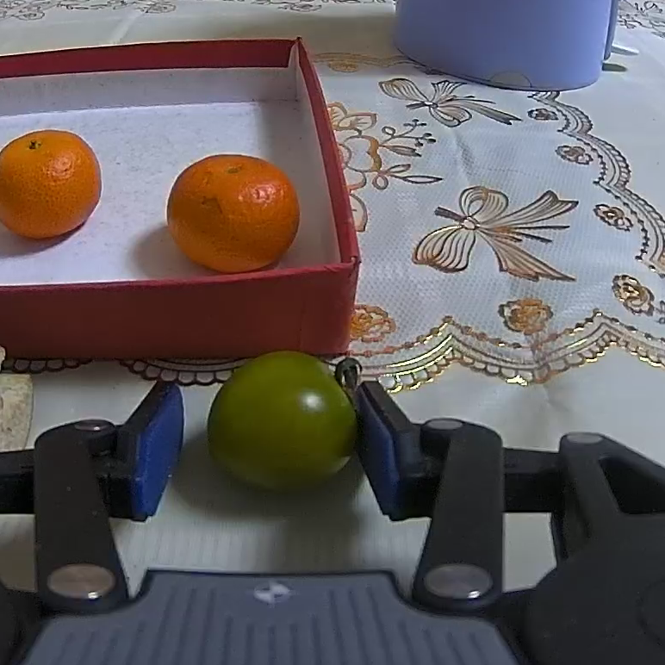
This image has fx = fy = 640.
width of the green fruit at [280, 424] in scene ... 3.0 centimetres
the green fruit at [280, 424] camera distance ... 12.1 centimetres
